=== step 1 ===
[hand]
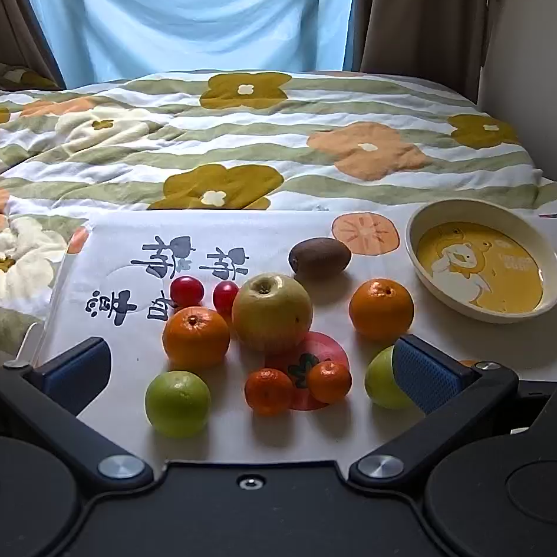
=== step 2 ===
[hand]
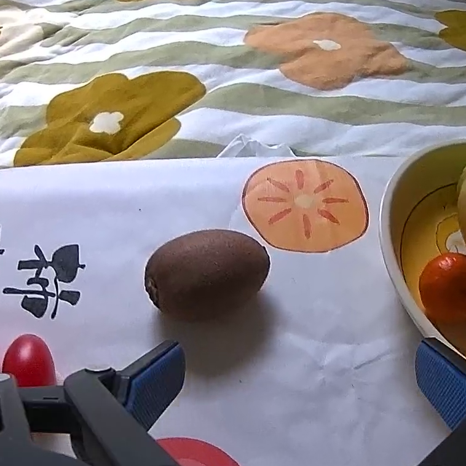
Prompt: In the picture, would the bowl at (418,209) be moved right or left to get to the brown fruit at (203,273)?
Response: left

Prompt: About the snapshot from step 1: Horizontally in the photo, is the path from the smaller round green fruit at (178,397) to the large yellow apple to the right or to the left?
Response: right

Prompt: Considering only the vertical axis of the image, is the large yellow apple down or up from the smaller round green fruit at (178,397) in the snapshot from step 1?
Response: up

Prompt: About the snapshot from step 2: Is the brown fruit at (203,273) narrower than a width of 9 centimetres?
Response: yes

